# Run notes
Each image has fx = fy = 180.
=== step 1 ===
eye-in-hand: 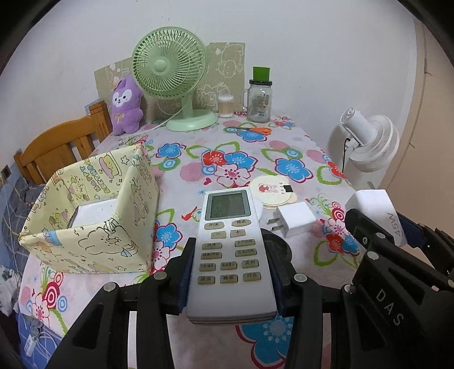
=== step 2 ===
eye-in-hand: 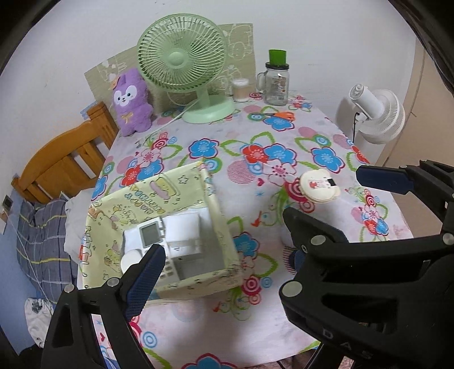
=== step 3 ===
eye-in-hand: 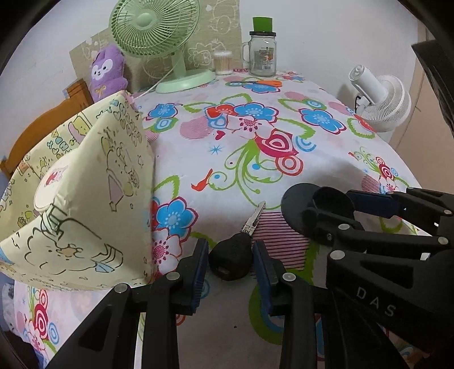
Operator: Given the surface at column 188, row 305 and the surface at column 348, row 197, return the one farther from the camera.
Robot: The surface at column 348, row 197
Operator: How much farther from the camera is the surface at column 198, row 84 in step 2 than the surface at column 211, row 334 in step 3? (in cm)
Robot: 26.6 cm
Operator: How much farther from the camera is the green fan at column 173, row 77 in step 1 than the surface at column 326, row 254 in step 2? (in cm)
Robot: 27.5 cm
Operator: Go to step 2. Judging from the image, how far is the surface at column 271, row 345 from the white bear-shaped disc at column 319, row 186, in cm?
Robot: 27.1 cm
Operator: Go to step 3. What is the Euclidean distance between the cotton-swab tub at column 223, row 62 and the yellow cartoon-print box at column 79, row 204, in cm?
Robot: 52.2 cm
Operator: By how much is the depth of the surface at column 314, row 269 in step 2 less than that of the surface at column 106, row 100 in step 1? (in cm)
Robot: 43.3 cm
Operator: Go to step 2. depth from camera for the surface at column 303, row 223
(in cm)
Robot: 9.0 cm
